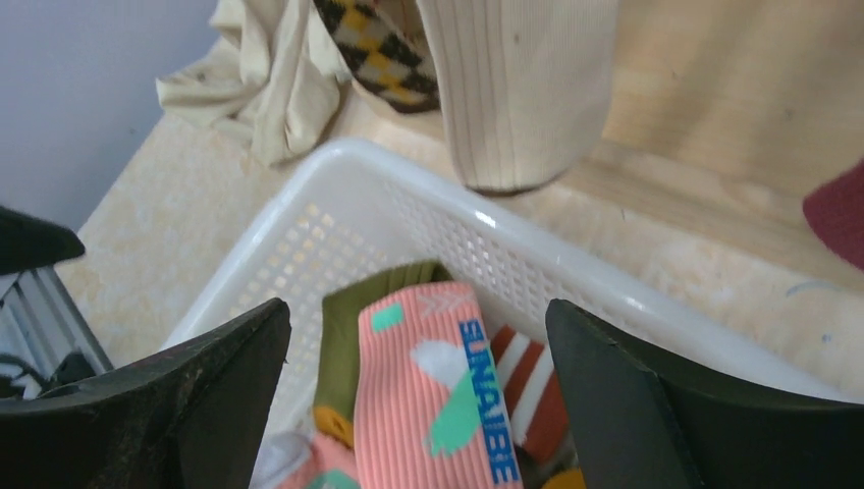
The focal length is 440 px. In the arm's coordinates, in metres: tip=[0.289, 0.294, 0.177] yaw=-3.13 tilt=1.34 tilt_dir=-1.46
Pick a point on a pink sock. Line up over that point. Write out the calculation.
Pink sock: pixel (433, 437)
Spot straight below the gripper: (510, 370)
Offset right in the image ≈ -0.035 m
Offset up in the image ≈ -0.036 m
Image right, in the arm's axes = (cos(yaw), sin(yaw)) = (cos(-3.13), sin(-3.13)) = (-1.000, -0.012)
Image up, in the arm's axes = (-sin(yaw), cos(yaw)) = (0.012, -1.000)
Move = offset right × image right + offset up × image up = -0.035 × (-1.000, -0.012) + (-0.036) × (0.012, -1.000) = (0.035, 0.036) m
New position = tip + move = (0.289, 0.294) + (0.035, 0.036) = (0.324, 0.330) m
Length of the move = √(0.035² + 0.036²) = 0.050 m
Lined up already (within 0.02 m)? 0.050 ≥ 0.02, so no
